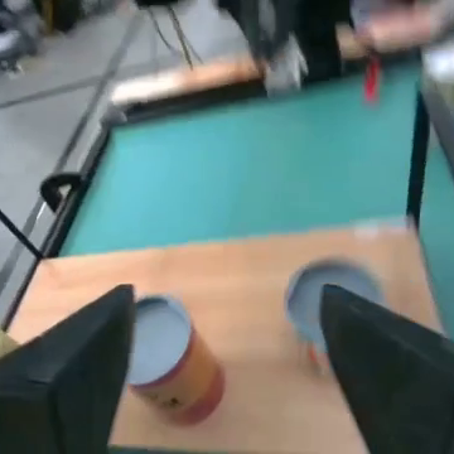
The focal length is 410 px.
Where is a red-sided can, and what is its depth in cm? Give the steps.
Location: (175, 367)
Edges: (131, 385), (202, 340)
Apparent size = sqrt((202 - 131)^2 + (385 - 340)^2) = 84 px
Actual size ≈ 5.5 cm
Depth = focal length * actual size / apparent size = 410 * 5.5 / 84 = 26.8 cm
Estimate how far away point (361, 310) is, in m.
0.09
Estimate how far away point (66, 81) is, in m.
3.35
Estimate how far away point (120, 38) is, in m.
3.58
